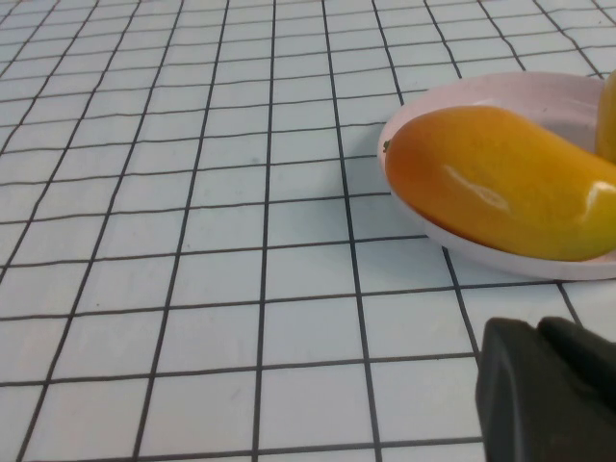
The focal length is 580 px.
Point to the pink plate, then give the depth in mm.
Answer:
(540,90), 381 mm

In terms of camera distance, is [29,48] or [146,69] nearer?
[146,69]

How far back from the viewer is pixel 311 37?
0.498 metres

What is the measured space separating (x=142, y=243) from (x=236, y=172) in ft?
0.250

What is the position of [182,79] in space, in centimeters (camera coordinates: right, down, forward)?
(-9.7, -13.1, 46.5)

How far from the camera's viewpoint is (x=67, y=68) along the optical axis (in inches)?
19.66

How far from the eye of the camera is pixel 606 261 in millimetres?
277

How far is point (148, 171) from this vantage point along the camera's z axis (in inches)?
14.78

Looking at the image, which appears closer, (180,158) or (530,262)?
(530,262)

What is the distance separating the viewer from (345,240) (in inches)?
12.25

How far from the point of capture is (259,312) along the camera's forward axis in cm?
28.0

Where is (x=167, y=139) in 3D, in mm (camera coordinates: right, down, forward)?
(-94, -72, 402)

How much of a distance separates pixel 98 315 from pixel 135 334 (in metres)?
0.025

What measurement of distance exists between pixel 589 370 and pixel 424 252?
0.692 ft

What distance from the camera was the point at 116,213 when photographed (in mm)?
347

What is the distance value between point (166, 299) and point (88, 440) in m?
0.076

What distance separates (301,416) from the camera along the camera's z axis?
0.778 feet

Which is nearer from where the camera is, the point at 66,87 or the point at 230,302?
the point at 230,302
